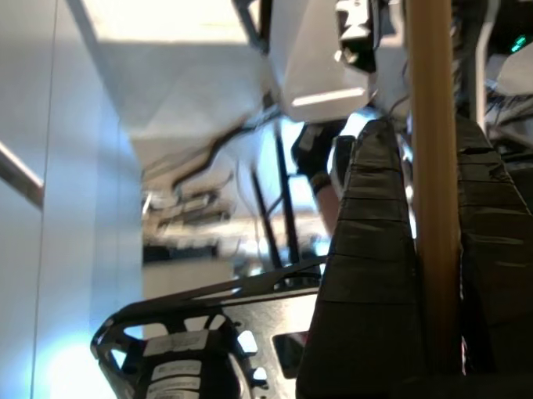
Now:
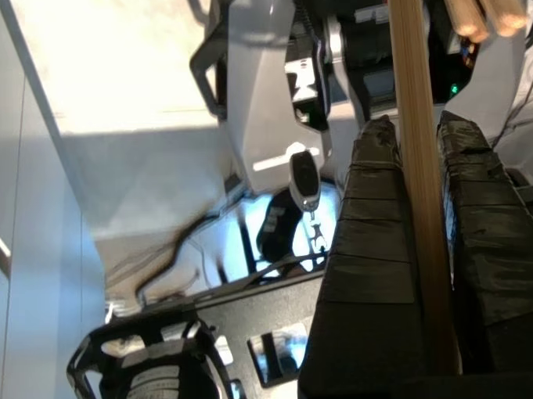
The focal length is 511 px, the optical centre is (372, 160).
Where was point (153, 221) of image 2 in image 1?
[189, 126]
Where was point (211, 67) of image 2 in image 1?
[256, 0]
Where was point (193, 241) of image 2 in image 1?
[229, 148]
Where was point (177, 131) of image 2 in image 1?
[217, 45]
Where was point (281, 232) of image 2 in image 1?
[317, 153]
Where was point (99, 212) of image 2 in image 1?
[136, 114]
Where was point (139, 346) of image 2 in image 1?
[163, 333]
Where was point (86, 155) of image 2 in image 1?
[124, 61]
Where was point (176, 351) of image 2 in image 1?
[199, 346]
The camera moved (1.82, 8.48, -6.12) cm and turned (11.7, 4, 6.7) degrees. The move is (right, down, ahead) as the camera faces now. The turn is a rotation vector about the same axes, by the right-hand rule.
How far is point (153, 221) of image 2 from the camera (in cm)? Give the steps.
In image 1: (189, 126)
Lens distortion: small
Without the rotation = (189, 126) rotated by (-11.7, -4, -6.7) degrees = (149, 256)
Disparity in y = 256 − 221 = 35 px
Pixels from centre = 256 − 160 = 96 px
Depth = (focal length × move down − pixels from centre × move ahead) ÷ disparity = (511 × 8.48 − 96 × (-6.12)) ÷ 35 = (4333.28 − (-587.52)) ÷ 35 = 4920.8 ÷ 35 = 140.6 cm
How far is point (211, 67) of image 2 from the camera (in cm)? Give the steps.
In image 1: (256, 0)
Lens distortion: small
Without the rotation = (256, 0) rotated by (-11.7, -4, -6.7) degrees = (211, 123)
Disparity in y = 123 − 67 = 56 px
Pixels from centre = 123 − 160 = -37 px
Depth = (focal length × move down − pixels from centre × move ahead) ÷ disparity = (511 × 8.48 − (-37) × (-6.12)) ÷ 56 = (4333.28 − 226.44) ÷ 56 = 4106.84 ÷ 56 = 73.3 cm
